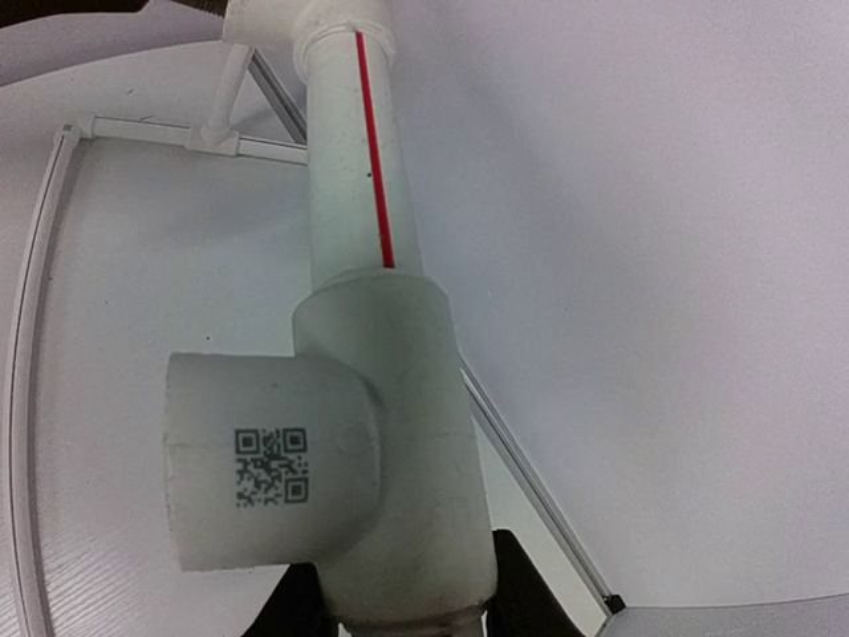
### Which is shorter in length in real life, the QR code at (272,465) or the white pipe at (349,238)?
the QR code

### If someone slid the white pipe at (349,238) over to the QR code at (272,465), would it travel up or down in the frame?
down

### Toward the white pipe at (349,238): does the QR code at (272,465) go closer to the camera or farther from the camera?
farther

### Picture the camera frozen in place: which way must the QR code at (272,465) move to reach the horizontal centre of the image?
right

